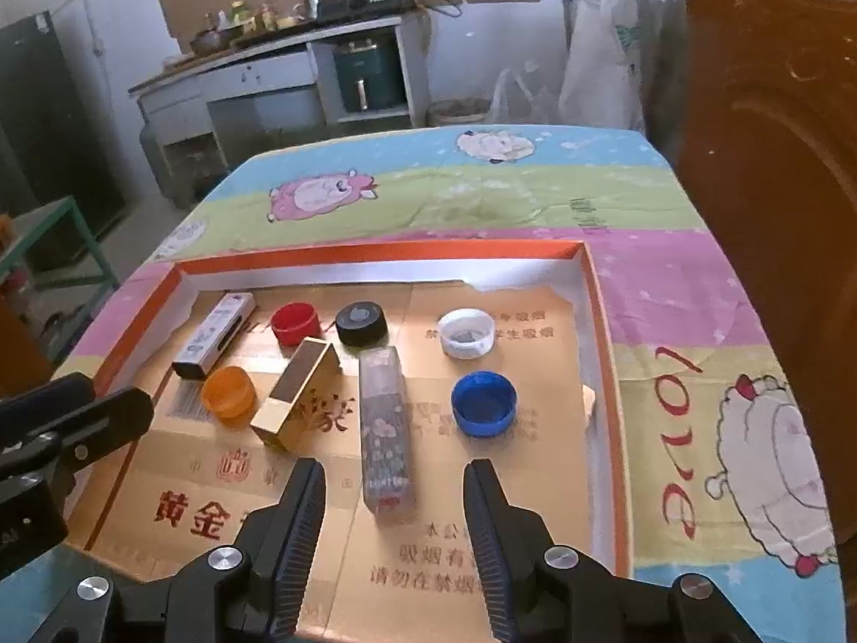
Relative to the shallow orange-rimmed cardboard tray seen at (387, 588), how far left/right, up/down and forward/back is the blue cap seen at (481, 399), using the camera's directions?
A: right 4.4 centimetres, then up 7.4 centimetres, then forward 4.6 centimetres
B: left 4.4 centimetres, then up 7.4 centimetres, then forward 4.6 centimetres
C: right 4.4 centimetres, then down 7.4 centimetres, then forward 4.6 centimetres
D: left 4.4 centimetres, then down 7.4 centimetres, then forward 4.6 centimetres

A

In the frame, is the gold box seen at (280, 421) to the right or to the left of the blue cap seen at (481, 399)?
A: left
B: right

A

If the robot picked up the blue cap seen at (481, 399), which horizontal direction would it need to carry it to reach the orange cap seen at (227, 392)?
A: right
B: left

B

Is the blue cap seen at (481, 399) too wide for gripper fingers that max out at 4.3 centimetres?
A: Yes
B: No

B

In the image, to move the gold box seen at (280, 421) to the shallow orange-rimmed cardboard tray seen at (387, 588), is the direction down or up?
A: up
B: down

B

